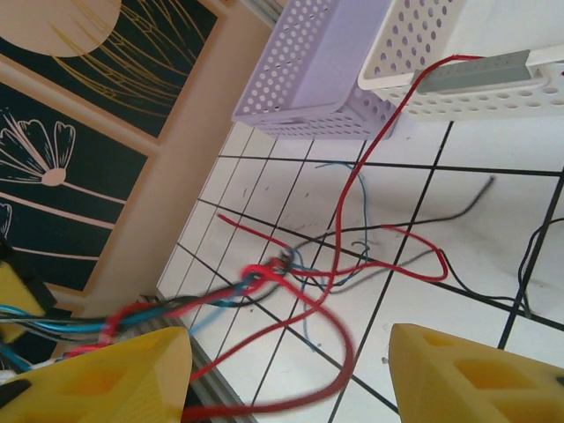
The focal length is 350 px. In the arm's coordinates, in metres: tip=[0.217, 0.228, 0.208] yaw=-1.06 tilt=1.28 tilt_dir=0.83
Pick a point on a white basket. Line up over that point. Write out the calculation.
White basket: pixel (421, 31)
Where the gripper would land: (541, 420)
Error right in the image ≈ 0.052 m (measured parallel to the ground, though from here the point appears left of the landing spot)
Error up in the image ≈ 0.325 m
Image right, in the arm's axes = (cos(yaw), sin(yaw)) = (cos(-1.06), sin(-1.06)) = (0.489, -0.872)
Image up, in the arm's axes = (-sin(yaw), cos(yaw)) = (0.872, 0.489)
Move = error right × image right + error up × image up = 0.052 × (0.489, -0.872) + 0.325 × (0.872, 0.489) = (0.309, 0.114) m
New position = tip + move = (0.217, 0.228) + (0.309, 0.114) = (0.526, 0.342) m
Distance to move = √(0.309² + 0.114²) = 0.329 m
Already lined up (within 0.02 m)? 0.329 ≥ 0.02, so no
